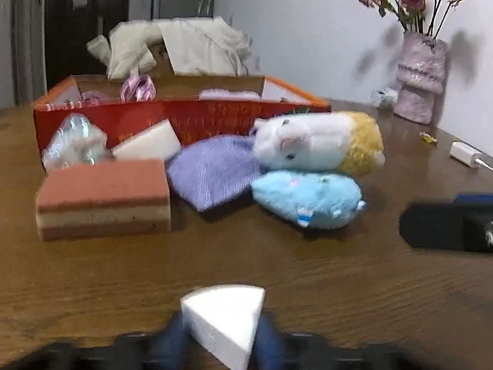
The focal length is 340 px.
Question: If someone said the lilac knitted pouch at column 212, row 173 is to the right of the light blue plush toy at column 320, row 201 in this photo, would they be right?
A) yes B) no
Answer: B) no

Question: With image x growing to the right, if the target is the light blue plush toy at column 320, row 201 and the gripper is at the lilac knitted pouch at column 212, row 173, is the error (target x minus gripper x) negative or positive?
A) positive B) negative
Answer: A) positive

